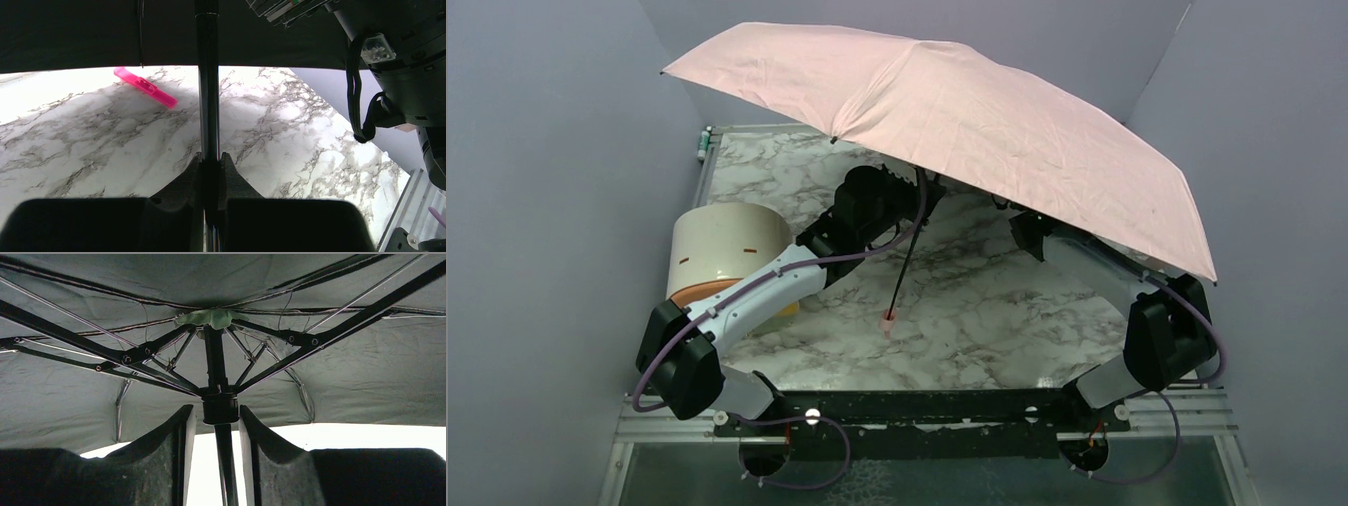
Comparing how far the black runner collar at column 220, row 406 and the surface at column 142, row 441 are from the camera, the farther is the black runner collar at column 220, row 406.
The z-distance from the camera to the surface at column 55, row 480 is 0.03 metres.
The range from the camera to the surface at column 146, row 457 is 0.07 metres.
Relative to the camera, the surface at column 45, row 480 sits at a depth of 0.03 metres.
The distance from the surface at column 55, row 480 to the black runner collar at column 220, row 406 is 0.12 metres.
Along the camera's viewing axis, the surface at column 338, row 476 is 0.03 metres out.
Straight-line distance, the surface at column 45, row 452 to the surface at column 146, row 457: 0.03 metres.
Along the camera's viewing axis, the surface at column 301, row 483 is 0.04 metres out.
